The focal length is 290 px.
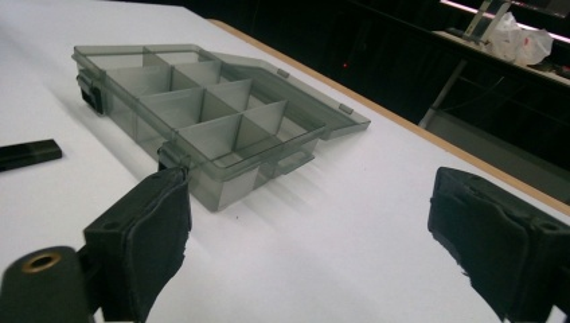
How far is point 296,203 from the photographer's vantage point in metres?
0.237

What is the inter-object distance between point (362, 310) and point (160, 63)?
276mm

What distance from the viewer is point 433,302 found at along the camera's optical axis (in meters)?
0.200

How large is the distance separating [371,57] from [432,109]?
63.2cm

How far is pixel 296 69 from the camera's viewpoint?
1.702 ft

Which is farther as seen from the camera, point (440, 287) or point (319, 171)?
point (319, 171)

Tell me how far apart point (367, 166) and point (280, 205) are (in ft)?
0.438

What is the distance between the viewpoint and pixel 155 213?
0.226 ft

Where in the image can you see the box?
(202, 117)

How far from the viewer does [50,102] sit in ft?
0.817

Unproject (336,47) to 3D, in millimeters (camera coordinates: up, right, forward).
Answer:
(654, 301, 1683)

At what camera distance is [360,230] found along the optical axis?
23.3cm

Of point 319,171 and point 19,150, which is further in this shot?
point 319,171

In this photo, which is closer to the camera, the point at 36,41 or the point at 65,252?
the point at 65,252

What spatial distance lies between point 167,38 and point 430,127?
5.123 ft

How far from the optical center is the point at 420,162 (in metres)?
0.370

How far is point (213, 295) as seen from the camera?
0.523 ft

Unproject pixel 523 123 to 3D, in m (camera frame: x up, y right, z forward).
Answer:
(0.190, 1.191, 1.444)

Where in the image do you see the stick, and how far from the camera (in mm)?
(26, 154), 189 mm
